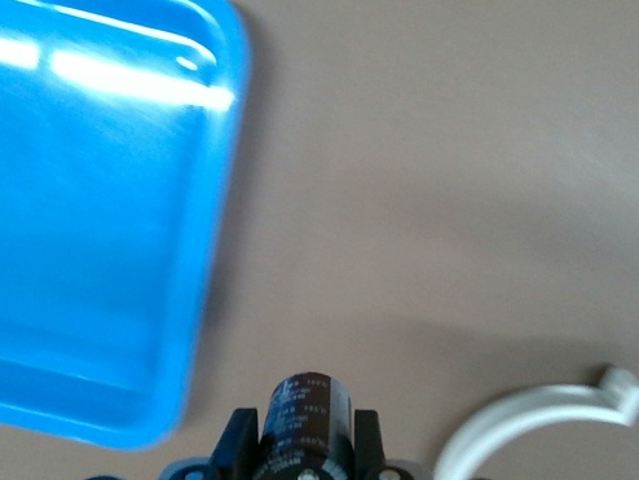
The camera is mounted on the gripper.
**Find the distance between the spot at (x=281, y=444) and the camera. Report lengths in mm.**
134

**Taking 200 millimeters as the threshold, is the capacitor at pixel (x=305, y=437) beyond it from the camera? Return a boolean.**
false

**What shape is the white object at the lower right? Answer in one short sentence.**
It is curved like an arc or a hook.

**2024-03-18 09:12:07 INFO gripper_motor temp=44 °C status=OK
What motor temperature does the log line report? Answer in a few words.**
44 °C

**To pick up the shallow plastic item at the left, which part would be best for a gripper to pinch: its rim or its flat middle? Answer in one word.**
Rim

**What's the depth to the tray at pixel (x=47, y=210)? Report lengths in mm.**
298

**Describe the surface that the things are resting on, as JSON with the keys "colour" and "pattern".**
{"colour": "greyish beige", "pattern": "plain"}

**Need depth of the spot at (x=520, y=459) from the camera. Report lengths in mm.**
315

